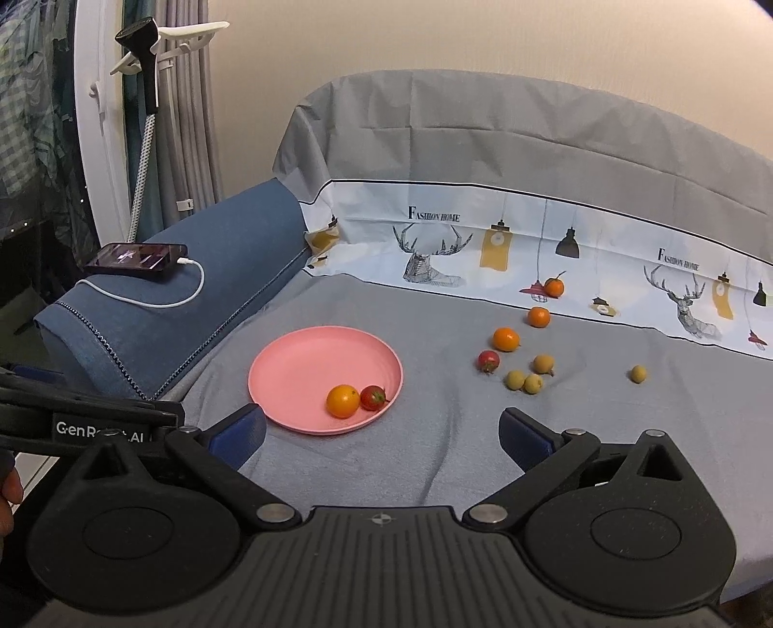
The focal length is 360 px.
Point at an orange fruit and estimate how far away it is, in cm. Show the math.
Pixel: (342, 402)
Opposite edges: (325, 401), (359, 401)
Size in pixels = 359 - 325 = 34 px
Actual size: about 4.0 cm
Distance from the camera = focal length * actual size / size in pixels = 360 * 4.0 / 34 = 42.4 cm
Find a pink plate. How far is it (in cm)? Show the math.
Pixel: (293, 374)
Opposite edges: (248, 380), (402, 380)
Size in pixels = 402 - 248 = 154 px
Actual size: about 19.7 cm
Distance from the camera = focal length * actual size / size in pixels = 360 * 19.7 / 154 = 46.1 cm
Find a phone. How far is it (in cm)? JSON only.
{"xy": [119, 258], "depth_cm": 40.3}
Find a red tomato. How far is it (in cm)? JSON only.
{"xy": [371, 397], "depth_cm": 41.8}
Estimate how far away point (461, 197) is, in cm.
72.3
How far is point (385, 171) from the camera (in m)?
0.748
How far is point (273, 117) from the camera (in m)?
0.940
